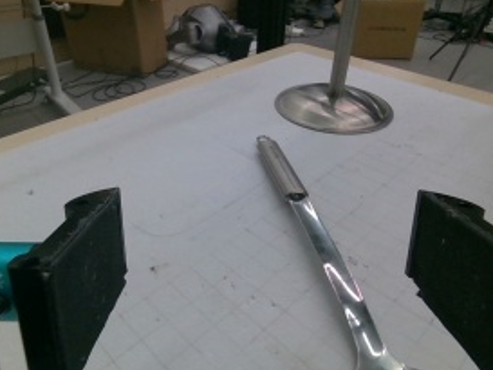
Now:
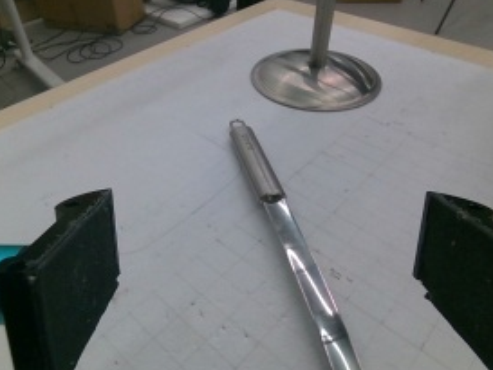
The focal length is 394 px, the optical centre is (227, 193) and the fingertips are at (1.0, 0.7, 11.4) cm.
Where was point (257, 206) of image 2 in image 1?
[282, 204]
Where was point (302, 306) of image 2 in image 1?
[324, 284]
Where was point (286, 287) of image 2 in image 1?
[309, 269]
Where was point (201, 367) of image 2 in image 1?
[233, 327]
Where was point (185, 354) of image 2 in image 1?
[219, 316]
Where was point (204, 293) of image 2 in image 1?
[235, 270]
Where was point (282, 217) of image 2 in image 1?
[306, 212]
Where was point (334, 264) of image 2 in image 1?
[352, 253]
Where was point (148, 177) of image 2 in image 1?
[184, 178]
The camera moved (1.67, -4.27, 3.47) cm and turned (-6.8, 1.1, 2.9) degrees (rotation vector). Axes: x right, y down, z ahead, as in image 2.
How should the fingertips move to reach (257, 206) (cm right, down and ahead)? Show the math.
In image 1: (282, 204)
Lens distortion: small
With the camera's turn undone = (282, 204) rotated by (6.8, -1.1, -2.9) degrees = (274, 155)
Shift in y = 155 - 206 = -51 px
Pixels from centre = 155 - 193 = -38 px
Depth = (focal length * move down - pixels from centre * move ahead) / shift = (394 * (-4.27) - (-38) * 3.47) / (-51) = (-1682.38 - (-131.86)) / (-51) = -1550.52 / (-51) = 30.4 cm
Right of the camera = (x - centre x) * depth / focal length = (257 - 227) * 30.4 / 394 = 2.3 cm
Down from the camera = (y - centre y) * depth / focal length = (206 - 193) * 30.4 / 394 = 1.0 cm
Offset = (right, down, depth) - fingertips = (2.3, 1.0, 30.4) - (1.0, 0.7, 11.4) = (1.3, 0.3, 19.0) cm
Would the fingertips close on that exact spot? no
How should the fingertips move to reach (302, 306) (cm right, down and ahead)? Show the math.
In image 1: (324, 284)
Lens distortion: small
With the camera's turn undone = (324, 284) rotated by (6.8, -1.1, -2.9) degrees = (317, 231)
Shift in y = 231 - 306 = -75 px
Pixels from centre = 231 - 193 = 38 px
Depth = (focal length * move down - pixels from centre * move ahead) / shift = (394 * (-4.27) - 38 * 3.47) / (-75) = (-1682.38 - 131.86) / (-75) = -1814.24 / (-75) = 24.2 cm
Right of the camera = (x - centre x) * depth / focal length = (302 - 227) * 24.2 / 394 = 4.6 cm
Down from the camera = (y - centre y) * depth / focal length = (306 - 193) * 24.2 / 394 = 6.9 cm
Offset = (right, down, depth) - fingertips = (4.6, 6.9, 24.2) - (1.0, 0.7, 11.4) = (3.6, 6.2, 12.8) cm
Would the fingertips close on that exact spot? no
